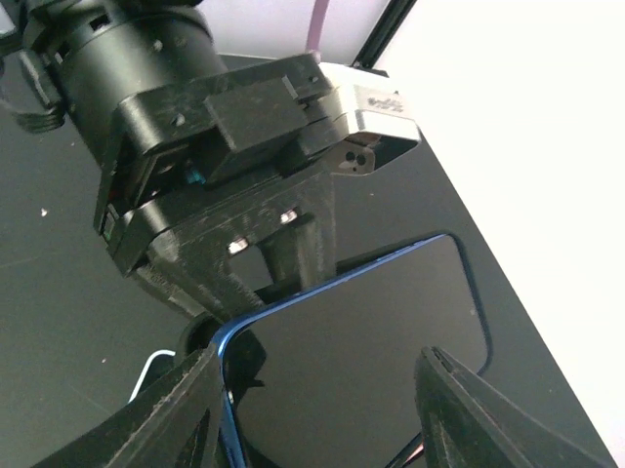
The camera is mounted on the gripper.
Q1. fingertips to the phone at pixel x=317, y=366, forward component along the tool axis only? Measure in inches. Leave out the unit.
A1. 0.7

